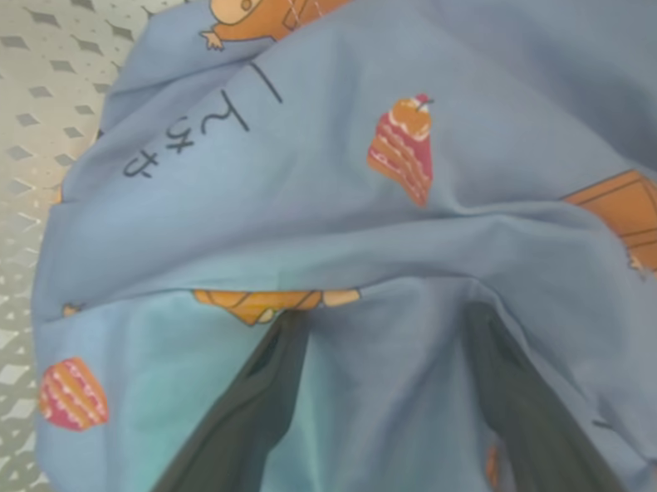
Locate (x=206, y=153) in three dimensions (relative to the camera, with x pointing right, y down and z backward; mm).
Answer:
(-27, -21, -97)

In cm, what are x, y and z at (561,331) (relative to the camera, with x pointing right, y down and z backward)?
(4.9, 1.8, -8.0)

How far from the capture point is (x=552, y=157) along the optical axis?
8.0 centimetres

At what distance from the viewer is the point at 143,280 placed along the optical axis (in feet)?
0.345

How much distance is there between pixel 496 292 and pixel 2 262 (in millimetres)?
146

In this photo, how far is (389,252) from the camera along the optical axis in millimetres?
88

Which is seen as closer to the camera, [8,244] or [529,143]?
[529,143]

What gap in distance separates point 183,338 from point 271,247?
3.0 cm

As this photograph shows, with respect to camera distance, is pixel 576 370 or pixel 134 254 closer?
pixel 576 370

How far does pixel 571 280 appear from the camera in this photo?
0.077 m

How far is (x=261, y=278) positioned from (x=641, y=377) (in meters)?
0.082

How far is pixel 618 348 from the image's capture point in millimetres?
74

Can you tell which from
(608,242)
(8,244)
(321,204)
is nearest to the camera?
(608,242)

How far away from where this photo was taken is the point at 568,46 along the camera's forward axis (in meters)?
0.079

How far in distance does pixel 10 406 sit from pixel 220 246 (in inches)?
3.77

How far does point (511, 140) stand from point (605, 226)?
1.03 inches

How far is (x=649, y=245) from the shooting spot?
0.077 meters

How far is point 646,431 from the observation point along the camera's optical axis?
0.075m

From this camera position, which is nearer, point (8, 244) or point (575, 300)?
point (575, 300)

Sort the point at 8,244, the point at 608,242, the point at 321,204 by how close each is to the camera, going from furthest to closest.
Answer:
the point at 8,244
the point at 321,204
the point at 608,242

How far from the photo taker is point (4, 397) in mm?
138

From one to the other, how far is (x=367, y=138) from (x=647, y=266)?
65mm

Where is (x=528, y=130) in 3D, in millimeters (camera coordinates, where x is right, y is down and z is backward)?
(41, -24, -80)
